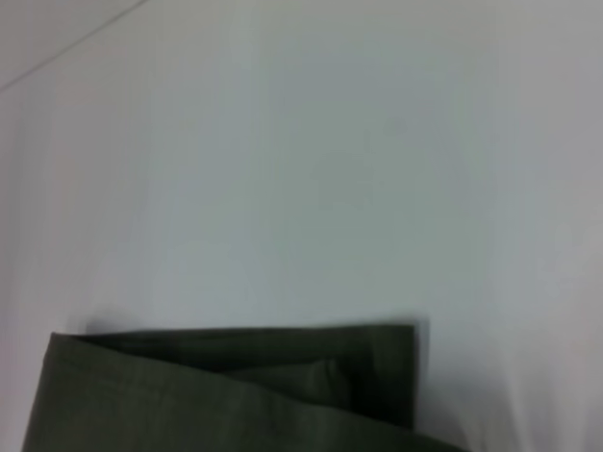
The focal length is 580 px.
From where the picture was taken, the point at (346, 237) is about 0.263 m away.
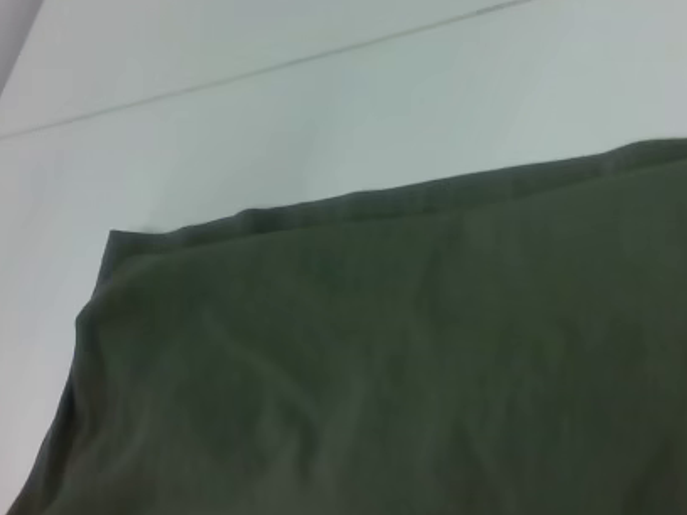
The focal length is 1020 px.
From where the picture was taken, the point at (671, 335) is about 0.342 m away.
